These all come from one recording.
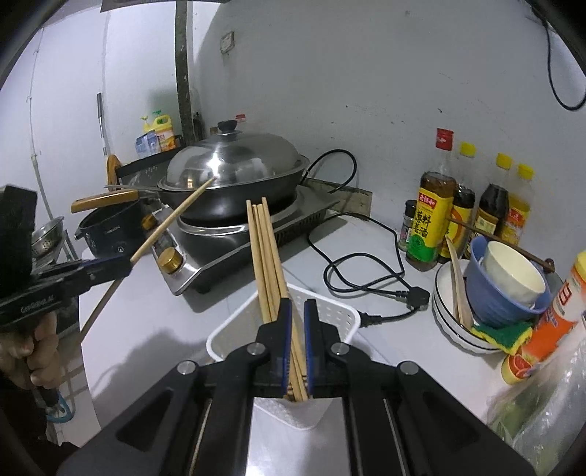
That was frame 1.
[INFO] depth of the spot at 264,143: 38.5 cm
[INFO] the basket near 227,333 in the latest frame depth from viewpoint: 17.8 cm
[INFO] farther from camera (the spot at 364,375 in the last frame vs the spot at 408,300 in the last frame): The spot at 408,300 in the last frame
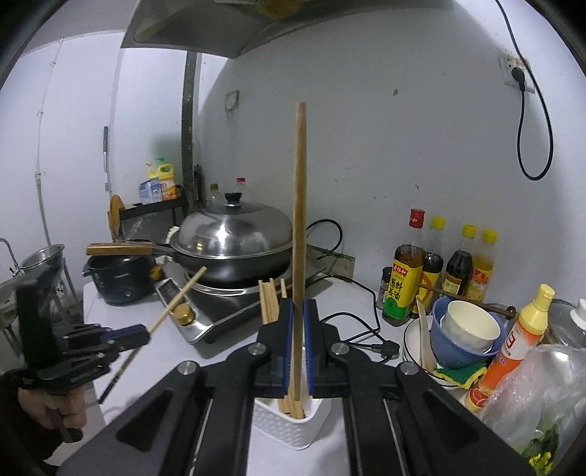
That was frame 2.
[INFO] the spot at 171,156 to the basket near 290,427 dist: 131.5 cm
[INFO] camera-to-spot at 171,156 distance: 105.3 cm
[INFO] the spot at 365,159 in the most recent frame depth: 53.6 cm
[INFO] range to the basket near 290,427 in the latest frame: 18.7 cm
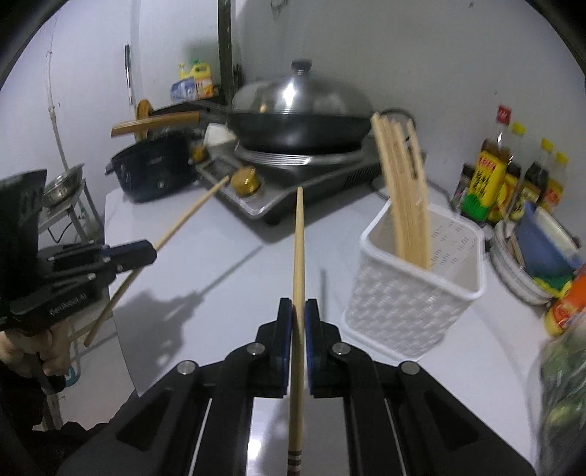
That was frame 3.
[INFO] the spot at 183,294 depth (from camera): 25.6 cm
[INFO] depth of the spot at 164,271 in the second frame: 54.1 cm
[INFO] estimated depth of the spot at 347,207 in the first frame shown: 59.2 cm
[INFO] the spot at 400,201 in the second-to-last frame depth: 50.8 cm
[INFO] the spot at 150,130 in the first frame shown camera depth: 77.3 cm
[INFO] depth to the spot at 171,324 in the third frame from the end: 31.2 cm
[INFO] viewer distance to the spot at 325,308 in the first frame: 20.2 cm
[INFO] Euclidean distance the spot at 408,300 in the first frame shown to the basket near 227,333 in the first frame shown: 25.9 cm
